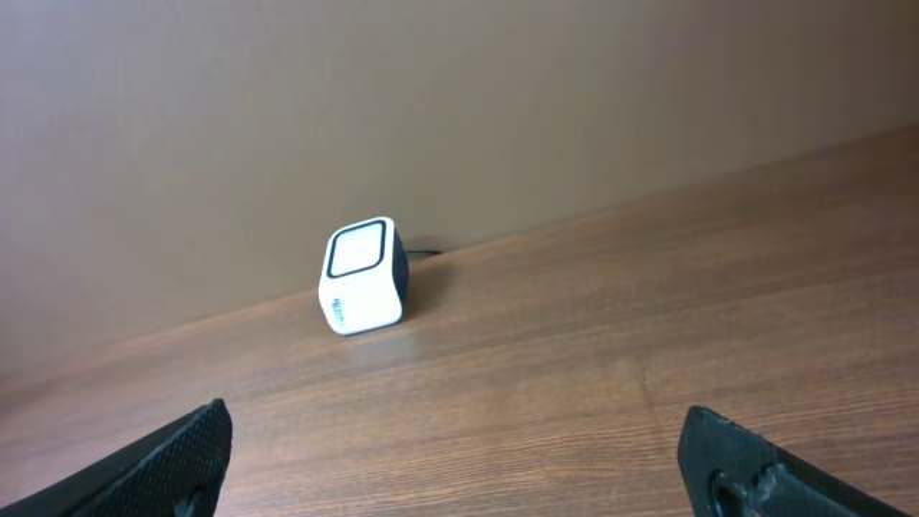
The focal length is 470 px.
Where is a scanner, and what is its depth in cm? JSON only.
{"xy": [361, 276], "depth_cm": 50.6}
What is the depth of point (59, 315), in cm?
73.5
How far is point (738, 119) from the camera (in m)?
0.551
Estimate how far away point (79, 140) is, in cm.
60.2
